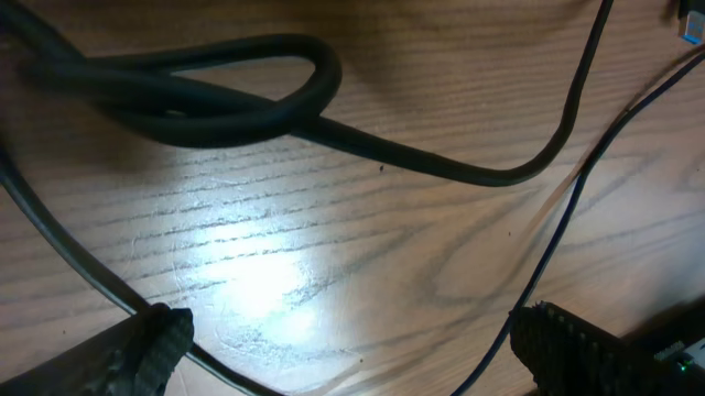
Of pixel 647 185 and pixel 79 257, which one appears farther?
pixel 647 185

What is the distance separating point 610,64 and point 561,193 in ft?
0.250

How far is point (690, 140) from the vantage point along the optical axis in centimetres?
25.7

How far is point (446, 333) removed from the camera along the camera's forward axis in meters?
0.228

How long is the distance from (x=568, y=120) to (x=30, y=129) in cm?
23.7

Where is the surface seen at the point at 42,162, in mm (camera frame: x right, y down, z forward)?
(-98, -11, 111)

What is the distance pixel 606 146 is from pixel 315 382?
0.225 m

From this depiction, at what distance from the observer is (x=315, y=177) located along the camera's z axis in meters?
0.150

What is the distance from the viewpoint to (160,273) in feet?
0.457

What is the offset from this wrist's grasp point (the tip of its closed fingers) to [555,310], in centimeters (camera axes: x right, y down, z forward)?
(4.9, -0.7, -1.0)

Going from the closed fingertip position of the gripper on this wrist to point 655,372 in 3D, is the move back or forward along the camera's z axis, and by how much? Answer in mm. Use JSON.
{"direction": "back", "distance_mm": 36}

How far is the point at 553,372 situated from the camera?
85mm

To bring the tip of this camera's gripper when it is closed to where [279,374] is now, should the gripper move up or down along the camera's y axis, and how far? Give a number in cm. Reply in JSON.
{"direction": "down", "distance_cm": 5.7}

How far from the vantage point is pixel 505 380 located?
0.920ft

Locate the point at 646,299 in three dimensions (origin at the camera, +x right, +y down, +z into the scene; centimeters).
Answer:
(27.0, 9.5, 33.0)

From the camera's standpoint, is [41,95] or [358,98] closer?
[41,95]

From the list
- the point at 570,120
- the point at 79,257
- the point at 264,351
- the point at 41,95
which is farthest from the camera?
the point at 570,120

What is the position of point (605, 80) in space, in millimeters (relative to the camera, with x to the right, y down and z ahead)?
(140, -66, 199)

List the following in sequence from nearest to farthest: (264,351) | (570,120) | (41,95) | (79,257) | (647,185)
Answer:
(41,95) → (79,257) → (264,351) → (570,120) → (647,185)

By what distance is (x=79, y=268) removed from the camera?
127 millimetres

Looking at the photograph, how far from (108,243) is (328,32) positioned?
0.363 ft

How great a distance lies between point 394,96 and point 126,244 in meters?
0.119

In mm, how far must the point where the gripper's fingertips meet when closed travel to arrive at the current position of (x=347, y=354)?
117

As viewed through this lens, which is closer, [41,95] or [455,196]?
[41,95]

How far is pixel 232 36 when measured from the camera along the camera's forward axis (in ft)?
0.391

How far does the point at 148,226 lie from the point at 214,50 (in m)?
0.068

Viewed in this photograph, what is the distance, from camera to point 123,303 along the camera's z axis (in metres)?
0.137
